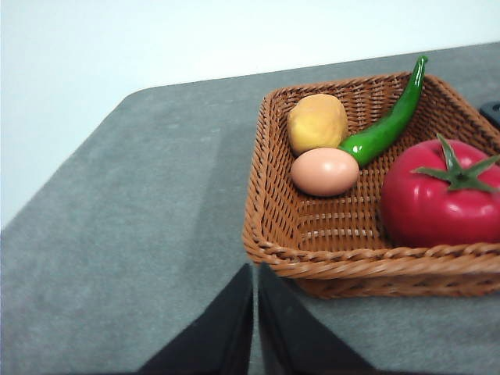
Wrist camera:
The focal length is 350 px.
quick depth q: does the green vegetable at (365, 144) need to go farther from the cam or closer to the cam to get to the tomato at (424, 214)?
closer
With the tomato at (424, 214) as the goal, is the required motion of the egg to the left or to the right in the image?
right
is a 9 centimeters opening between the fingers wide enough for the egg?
yes
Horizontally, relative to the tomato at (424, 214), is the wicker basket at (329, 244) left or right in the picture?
left
